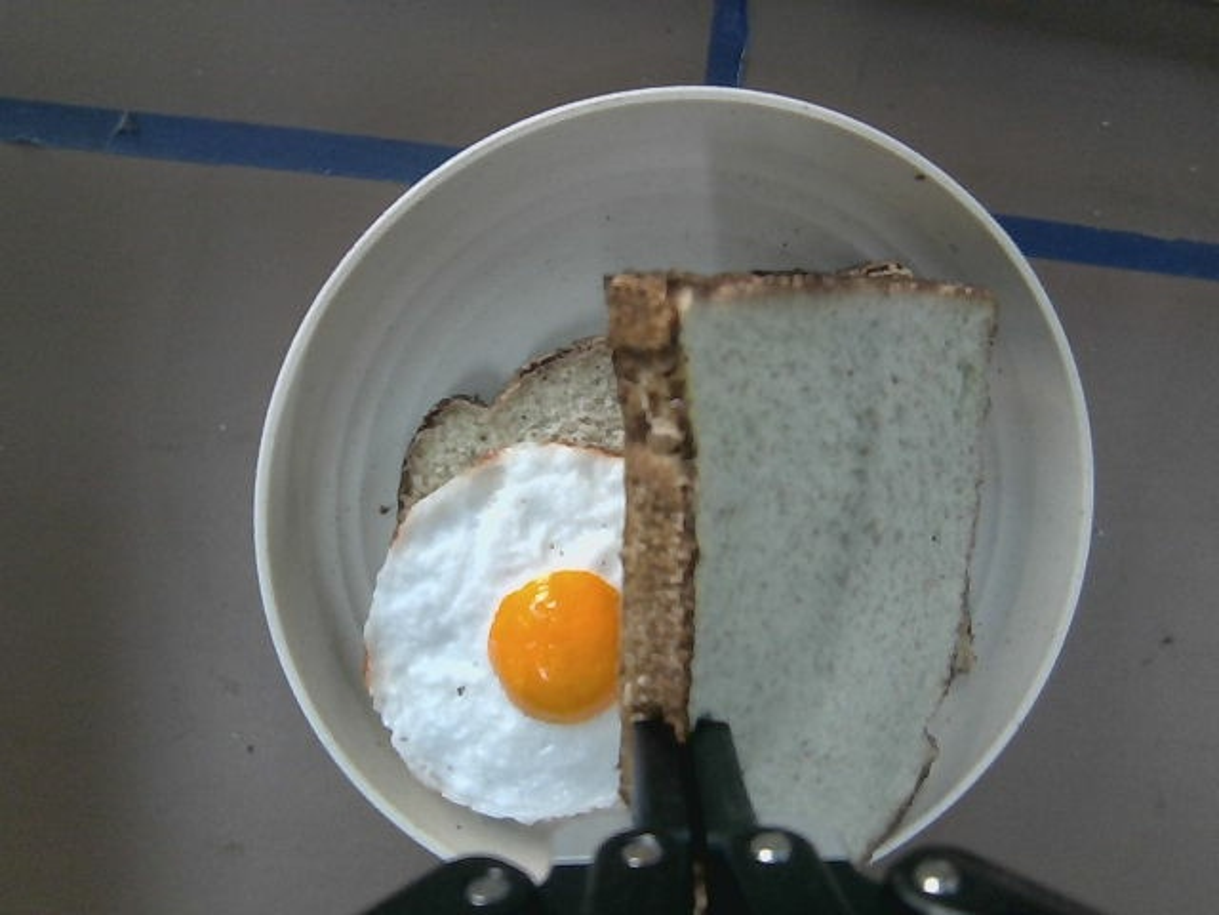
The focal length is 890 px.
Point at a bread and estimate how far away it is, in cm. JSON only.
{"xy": [806, 408], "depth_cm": 14.8}
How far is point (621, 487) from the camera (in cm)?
20.5
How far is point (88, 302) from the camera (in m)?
0.210
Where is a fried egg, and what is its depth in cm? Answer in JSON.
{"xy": [492, 618], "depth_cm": 20.4}
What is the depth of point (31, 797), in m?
0.227
